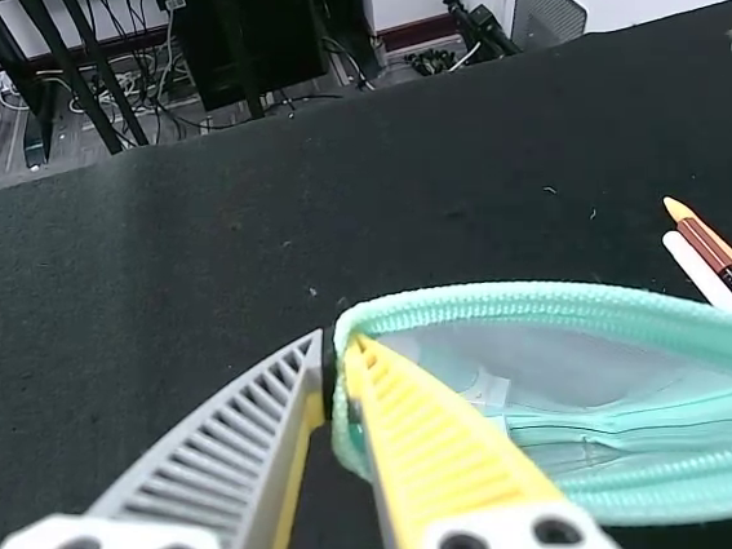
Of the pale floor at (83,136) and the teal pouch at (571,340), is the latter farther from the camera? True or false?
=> false
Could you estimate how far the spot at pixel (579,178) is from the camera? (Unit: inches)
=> Depth: 13.2 inches.
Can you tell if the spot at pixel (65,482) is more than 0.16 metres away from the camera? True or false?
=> true
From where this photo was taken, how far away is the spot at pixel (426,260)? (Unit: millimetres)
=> 319 millimetres from the camera.
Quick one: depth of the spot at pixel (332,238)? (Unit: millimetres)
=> 329 millimetres, roughly.
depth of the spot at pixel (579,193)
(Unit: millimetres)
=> That's 331 millimetres.
